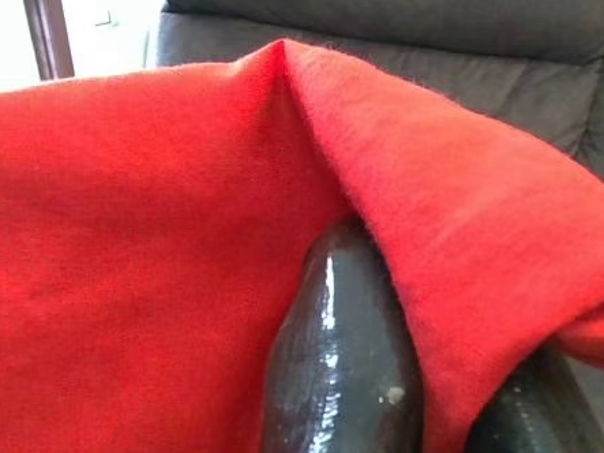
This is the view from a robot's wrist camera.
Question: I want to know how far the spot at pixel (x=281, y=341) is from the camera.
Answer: 6.4 cm

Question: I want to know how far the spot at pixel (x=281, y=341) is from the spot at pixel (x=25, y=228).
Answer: 4.8 cm

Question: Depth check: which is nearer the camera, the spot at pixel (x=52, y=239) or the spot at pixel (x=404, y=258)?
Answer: the spot at pixel (x=404, y=258)

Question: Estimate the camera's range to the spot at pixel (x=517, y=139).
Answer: 6.5 cm

